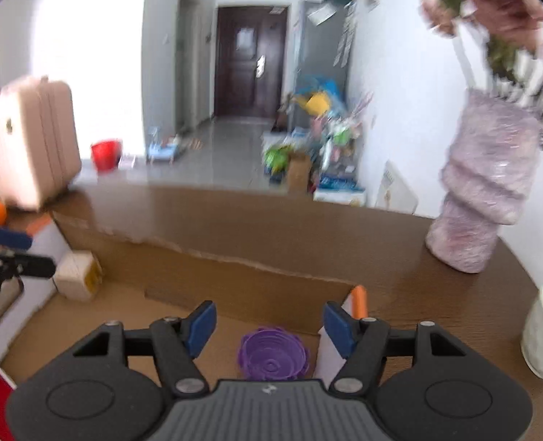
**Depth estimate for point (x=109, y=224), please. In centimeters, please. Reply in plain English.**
The depth of point (x=109, y=224) is 34.8 cm.

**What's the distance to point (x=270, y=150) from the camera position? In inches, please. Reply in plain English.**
The distance between the lens and point (x=270, y=150) is 97.5 in.

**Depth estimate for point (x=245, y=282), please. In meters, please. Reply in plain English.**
Seen from the camera, point (x=245, y=282) lies at a depth of 0.208 m.

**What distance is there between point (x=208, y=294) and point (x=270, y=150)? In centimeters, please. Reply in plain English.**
The straight-line distance between point (x=208, y=294) and point (x=270, y=150) is 236.6 cm.

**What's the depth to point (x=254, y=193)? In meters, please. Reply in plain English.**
Seen from the camera, point (x=254, y=193) lies at a depth of 0.446 m.

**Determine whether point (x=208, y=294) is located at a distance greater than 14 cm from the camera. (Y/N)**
Y.

